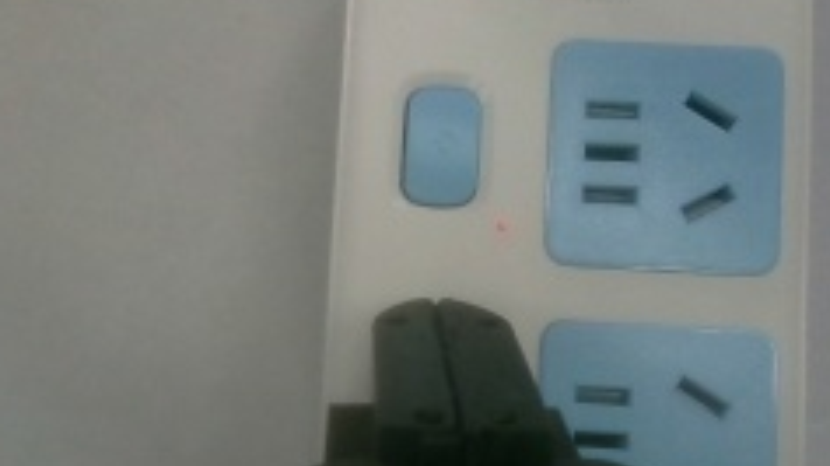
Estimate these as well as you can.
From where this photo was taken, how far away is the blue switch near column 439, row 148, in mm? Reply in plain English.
Along the camera's viewing axis, the blue switch near column 439, row 148 is 112 millimetres out.

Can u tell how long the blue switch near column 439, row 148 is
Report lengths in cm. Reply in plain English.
Lengthwise, the blue switch near column 439, row 148 comes in at around 1.8 centimetres.

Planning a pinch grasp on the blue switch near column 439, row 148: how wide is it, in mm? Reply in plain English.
The blue switch near column 439, row 148 is roughly 11 millimetres across.

